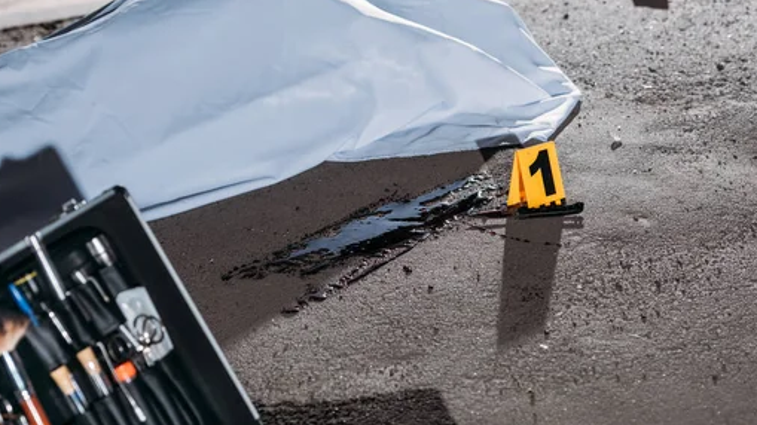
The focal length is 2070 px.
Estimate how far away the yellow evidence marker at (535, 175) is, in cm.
792.2
